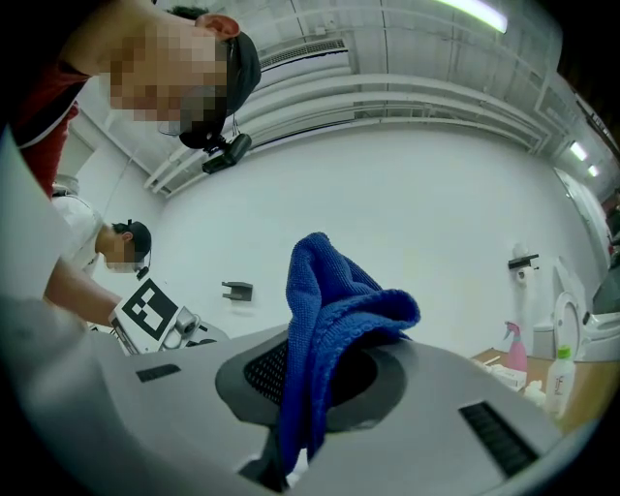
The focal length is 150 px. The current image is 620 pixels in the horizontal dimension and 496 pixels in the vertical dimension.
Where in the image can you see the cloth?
(325, 328)

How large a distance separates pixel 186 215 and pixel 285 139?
1.550 m

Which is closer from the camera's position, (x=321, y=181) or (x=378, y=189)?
(x=378, y=189)

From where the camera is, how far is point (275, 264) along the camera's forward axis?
2.867 ft

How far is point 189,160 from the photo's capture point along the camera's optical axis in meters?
1.449

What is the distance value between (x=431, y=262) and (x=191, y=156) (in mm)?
2699

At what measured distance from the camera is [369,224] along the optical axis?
0.827 metres

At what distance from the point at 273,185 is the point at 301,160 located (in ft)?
1.257

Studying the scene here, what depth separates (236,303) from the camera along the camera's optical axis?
838mm

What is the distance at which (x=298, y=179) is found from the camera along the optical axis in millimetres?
1155

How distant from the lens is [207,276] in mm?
996

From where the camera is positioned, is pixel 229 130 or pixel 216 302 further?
pixel 229 130

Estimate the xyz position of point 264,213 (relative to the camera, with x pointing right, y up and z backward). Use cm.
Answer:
(-37.8, 28.3, -108.7)

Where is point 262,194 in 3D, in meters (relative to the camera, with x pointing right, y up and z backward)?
(-0.455, 0.493, -1.203)

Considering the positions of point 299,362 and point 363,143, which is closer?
point 299,362

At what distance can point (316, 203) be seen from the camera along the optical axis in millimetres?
992

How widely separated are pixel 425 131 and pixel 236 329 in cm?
247.1

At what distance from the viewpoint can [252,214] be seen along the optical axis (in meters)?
1.124
